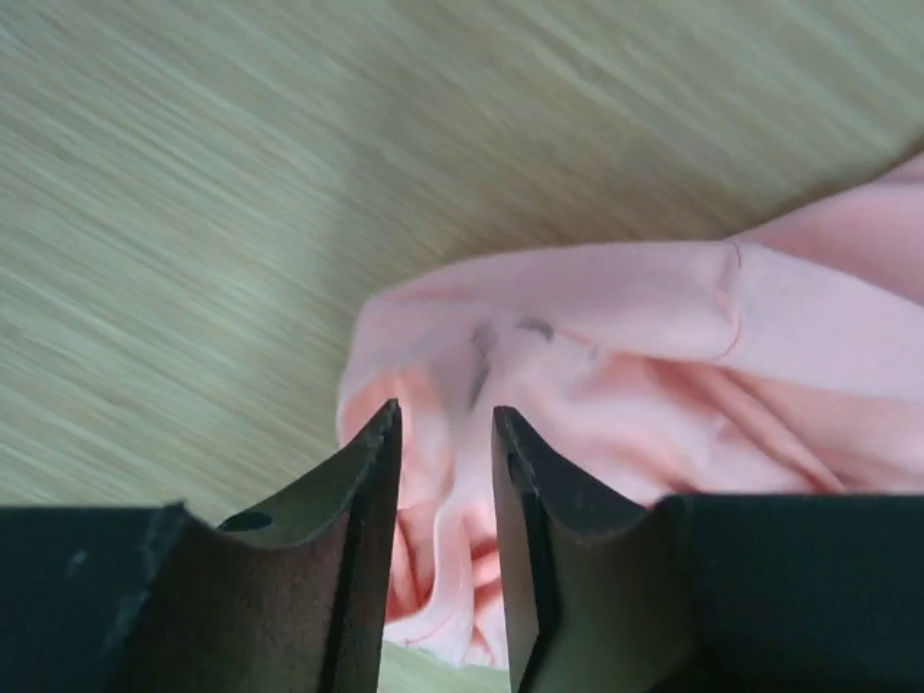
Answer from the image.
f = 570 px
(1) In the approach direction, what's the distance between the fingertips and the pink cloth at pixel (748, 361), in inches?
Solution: 2.2 inches.
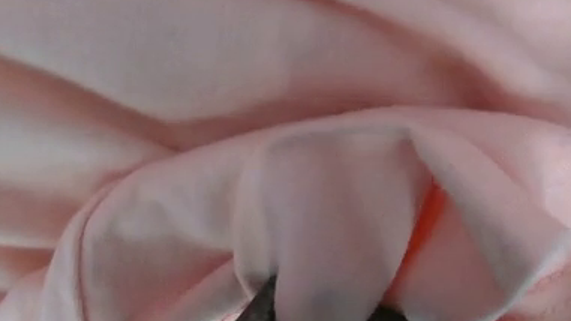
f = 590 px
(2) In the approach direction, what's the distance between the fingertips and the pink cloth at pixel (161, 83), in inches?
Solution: 0.9 inches.
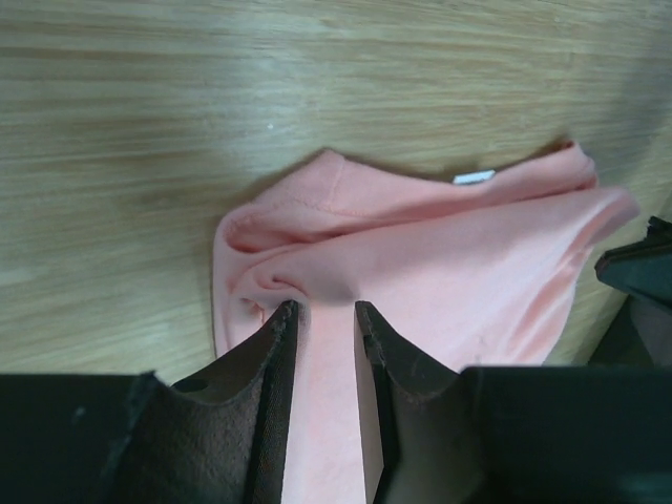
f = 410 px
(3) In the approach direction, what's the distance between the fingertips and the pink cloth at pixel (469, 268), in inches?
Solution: 1.3 inches.
